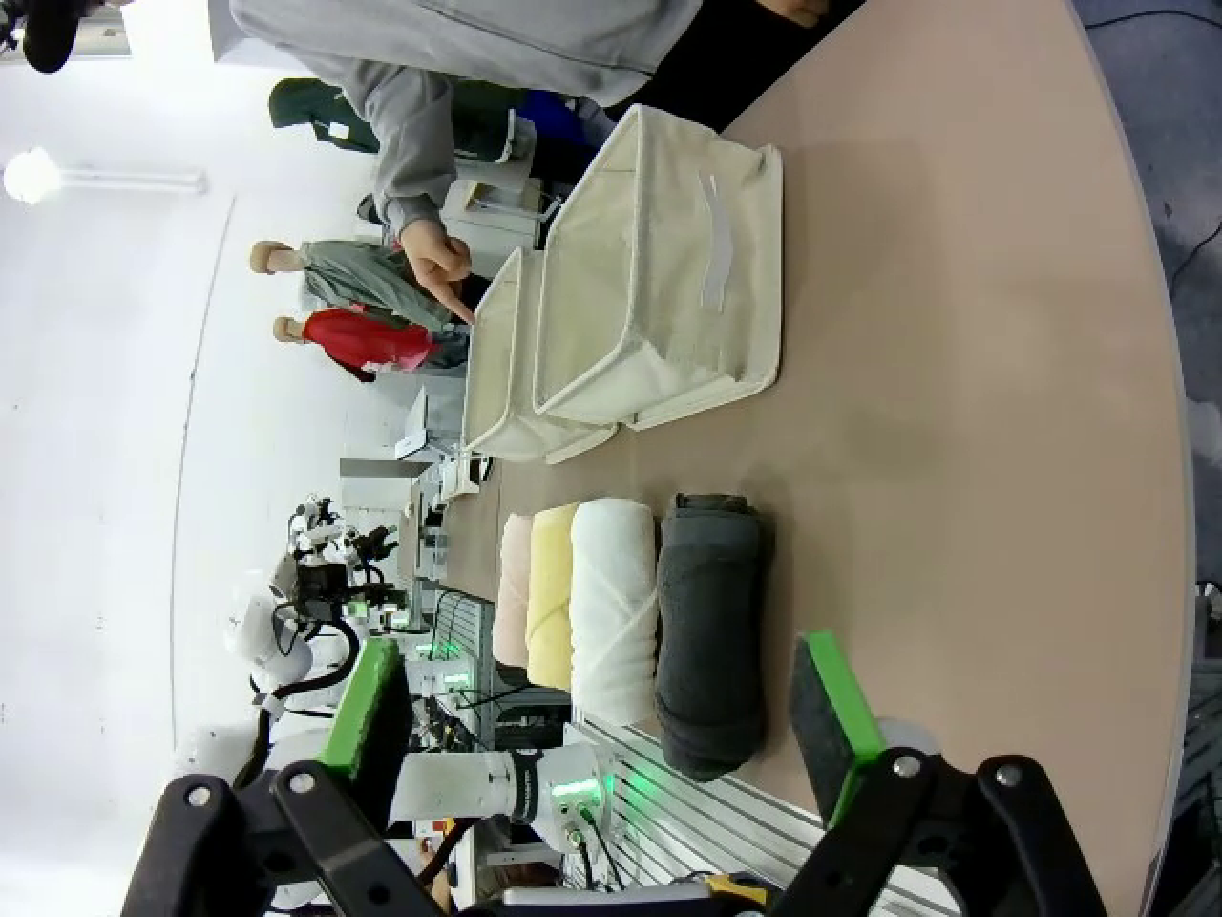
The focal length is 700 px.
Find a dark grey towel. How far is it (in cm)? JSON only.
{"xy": [711, 692], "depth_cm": 46.9}
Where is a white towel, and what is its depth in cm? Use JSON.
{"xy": [613, 606], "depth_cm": 63.9}
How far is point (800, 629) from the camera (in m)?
0.470
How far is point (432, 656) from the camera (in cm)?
280.6
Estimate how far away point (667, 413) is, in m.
0.674
